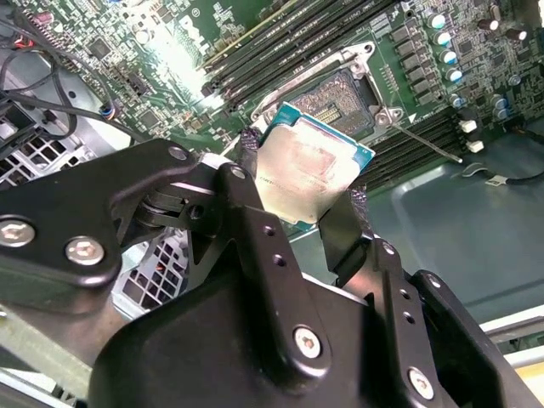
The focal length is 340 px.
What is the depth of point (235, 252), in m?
0.088
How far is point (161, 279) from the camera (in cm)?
32.3
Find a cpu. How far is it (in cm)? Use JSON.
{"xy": [310, 166], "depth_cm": 14.1}
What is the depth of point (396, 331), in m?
0.077
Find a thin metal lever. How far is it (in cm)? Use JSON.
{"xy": [425, 140], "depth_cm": 27.1}
